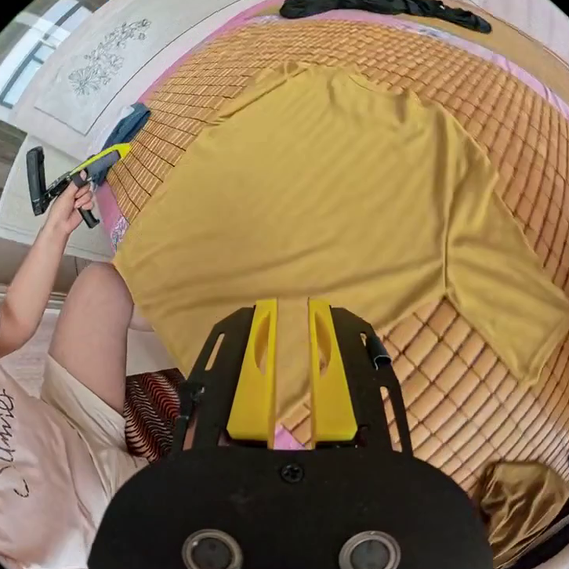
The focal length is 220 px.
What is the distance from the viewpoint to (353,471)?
39 millimetres

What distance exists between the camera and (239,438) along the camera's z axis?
0.055 metres

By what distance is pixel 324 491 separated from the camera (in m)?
0.036

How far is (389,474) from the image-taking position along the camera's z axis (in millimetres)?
37

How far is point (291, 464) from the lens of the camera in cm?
4.2

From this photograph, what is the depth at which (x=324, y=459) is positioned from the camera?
0.043 meters

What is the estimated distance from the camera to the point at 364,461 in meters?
0.041

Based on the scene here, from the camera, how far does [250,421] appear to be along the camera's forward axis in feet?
0.194

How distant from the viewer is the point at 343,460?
0.042 m

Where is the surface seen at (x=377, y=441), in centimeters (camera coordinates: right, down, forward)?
(2.7, 4.5, 5.0)
